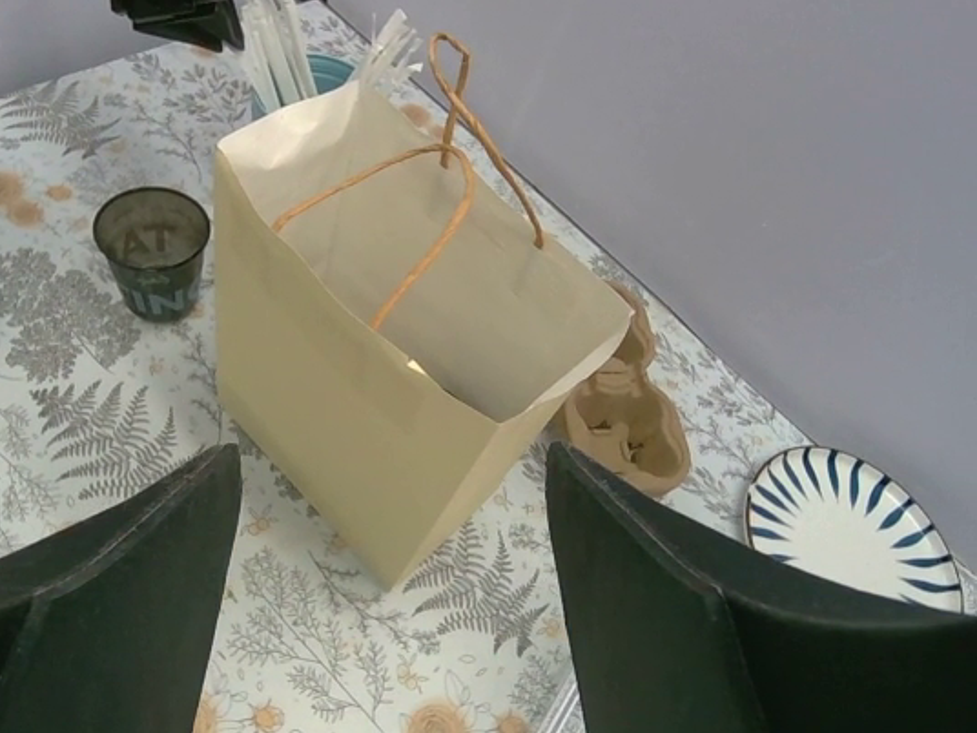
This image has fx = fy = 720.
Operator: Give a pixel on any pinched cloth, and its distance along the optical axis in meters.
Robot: No pinched cloth in view, so I can't say.
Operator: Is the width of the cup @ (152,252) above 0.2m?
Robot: no
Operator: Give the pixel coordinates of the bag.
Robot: (361,398)
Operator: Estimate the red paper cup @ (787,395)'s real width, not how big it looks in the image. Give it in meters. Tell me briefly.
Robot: This image doesn't seem to have a red paper cup in it.
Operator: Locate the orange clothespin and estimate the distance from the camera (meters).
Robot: No orange clothespin in view, so I can't say.
